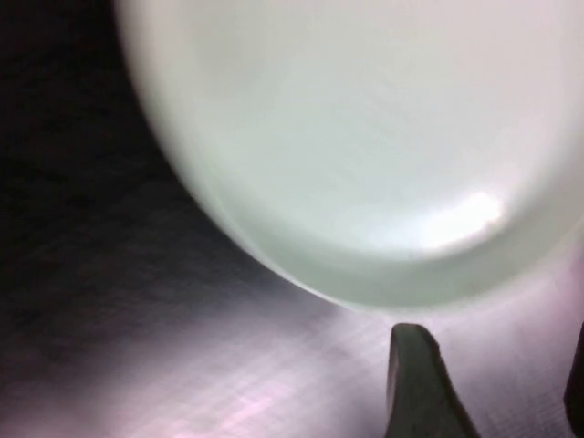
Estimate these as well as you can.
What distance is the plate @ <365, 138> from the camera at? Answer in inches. approx. 9 in
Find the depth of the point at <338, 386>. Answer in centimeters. approx. 25 cm
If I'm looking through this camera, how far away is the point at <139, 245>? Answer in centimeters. approx. 21 cm
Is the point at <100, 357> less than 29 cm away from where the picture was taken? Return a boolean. true
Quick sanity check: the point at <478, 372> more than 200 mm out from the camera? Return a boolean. true
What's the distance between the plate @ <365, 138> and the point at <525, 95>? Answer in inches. approx. 3 in
